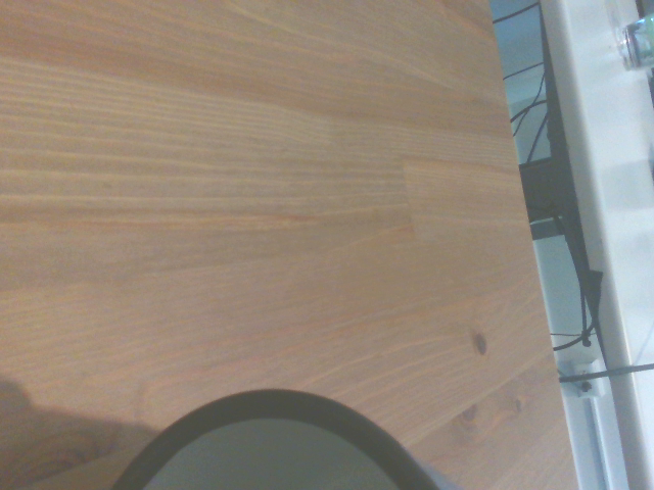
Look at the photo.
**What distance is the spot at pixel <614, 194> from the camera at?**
697mm

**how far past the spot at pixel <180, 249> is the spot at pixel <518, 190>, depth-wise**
259mm

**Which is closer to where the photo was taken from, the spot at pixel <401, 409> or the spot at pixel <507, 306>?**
the spot at pixel <401, 409>

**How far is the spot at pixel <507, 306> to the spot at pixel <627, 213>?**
420mm

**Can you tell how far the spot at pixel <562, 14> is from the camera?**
645mm

